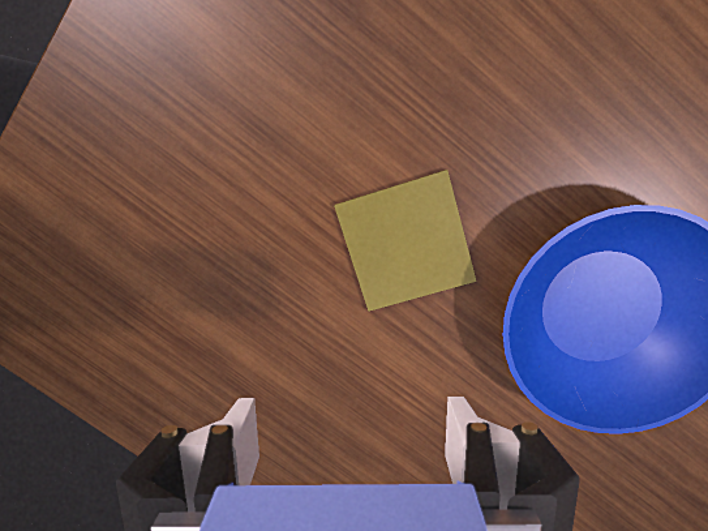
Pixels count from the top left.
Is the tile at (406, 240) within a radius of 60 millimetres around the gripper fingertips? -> no
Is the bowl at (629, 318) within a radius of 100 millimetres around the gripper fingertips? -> no
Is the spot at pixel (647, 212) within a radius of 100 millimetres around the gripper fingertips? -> no
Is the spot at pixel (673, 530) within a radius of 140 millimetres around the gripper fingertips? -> no
